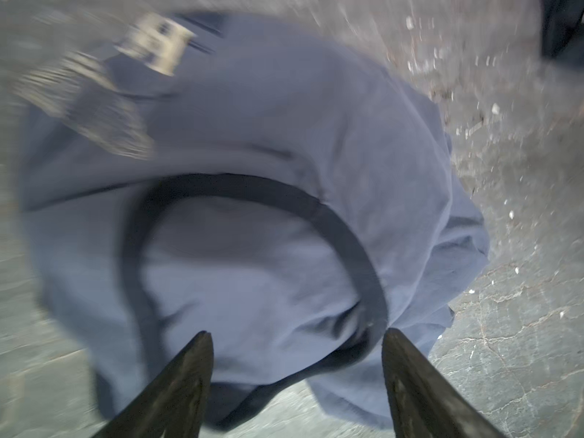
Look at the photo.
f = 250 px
(1) what depth is the point at <540, 367> at
Solution: 266 mm.
(2) Distance from the point at <573, 135> to the point at <543, 175>?
Solution: 59 mm.
(3) Less than 80 mm between the lens and the point at <360, 197>?
Solution: No.
(4) Estimate the camera's range to the point at <230, 301>.
Solution: 159 mm.
(5) If I'm looking through this camera, how far away is the point at <459, 338>?
Solution: 249 mm.
